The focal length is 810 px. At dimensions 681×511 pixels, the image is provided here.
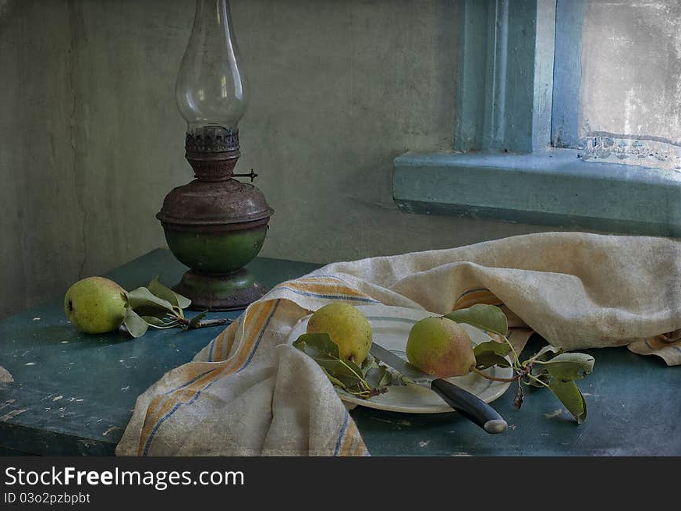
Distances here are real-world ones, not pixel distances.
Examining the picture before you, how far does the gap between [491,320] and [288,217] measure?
64 cm

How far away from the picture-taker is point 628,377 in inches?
30.6

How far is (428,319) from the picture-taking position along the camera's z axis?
0.71 metres

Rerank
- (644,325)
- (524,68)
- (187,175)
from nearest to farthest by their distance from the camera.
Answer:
(644,325) < (524,68) < (187,175)

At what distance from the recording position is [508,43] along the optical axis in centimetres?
113

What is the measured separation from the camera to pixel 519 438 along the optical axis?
2.14ft

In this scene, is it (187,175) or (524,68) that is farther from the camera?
(187,175)

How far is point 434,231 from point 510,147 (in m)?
0.17

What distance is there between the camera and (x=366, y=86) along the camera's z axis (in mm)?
1243

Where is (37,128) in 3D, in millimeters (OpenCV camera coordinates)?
(-564, -236, 1511)

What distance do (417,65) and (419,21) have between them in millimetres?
62

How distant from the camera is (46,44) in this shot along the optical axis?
146cm

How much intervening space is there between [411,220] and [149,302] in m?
0.49

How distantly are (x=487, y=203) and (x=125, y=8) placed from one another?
0.71 m

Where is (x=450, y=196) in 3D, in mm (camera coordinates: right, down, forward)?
(158, -84, 1169)

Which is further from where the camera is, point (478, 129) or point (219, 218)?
point (478, 129)

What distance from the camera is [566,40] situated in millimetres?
1123

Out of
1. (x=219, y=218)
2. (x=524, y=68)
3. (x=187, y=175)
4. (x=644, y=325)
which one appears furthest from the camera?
(x=187, y=175)

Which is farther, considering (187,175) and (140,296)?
(187,175)

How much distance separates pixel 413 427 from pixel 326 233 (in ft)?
2.28

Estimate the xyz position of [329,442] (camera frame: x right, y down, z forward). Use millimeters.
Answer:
(-8, 136, 591)

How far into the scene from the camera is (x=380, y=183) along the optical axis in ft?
4.18

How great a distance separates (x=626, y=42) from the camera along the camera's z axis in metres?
1.05
